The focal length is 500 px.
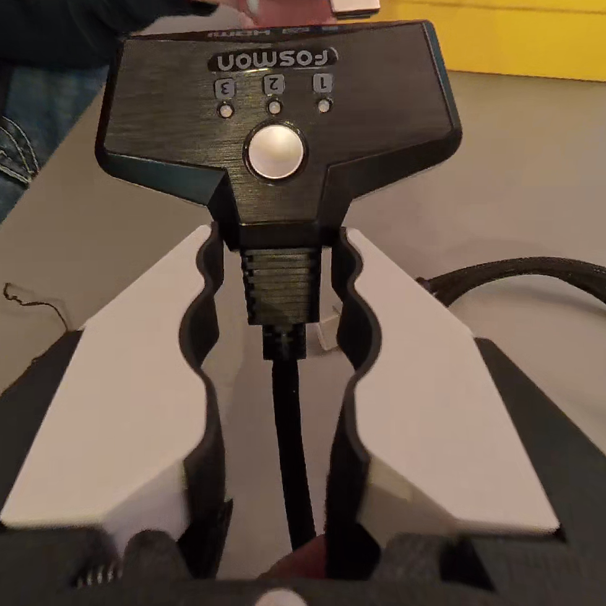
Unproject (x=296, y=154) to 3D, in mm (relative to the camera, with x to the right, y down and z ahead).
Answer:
(-2, -40, 130)

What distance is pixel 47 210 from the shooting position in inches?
11.40

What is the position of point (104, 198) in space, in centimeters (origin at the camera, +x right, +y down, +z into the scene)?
(-12.3, -6.5, 29.6)

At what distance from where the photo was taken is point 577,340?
0.245 m

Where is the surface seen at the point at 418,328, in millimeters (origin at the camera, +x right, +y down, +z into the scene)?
(21, 5, 96)

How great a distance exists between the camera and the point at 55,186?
30.2 centimetres

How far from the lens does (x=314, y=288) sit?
0.440ft

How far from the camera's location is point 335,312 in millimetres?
248

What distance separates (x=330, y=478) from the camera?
3.39 inches

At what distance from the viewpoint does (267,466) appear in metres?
0.205

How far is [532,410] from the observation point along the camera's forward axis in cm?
8.1

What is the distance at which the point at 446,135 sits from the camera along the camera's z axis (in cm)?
13.3
